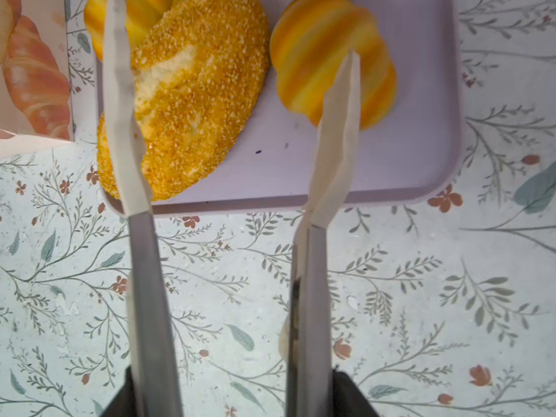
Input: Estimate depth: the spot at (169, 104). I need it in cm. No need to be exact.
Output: 20 centimetres
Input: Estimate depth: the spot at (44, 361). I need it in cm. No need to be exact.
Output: 30 centimetres
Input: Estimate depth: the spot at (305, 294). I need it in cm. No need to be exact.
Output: 9 centimetres
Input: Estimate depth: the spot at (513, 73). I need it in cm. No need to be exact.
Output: 22 centimetres
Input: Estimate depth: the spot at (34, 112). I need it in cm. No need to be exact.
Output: 25 centimetres
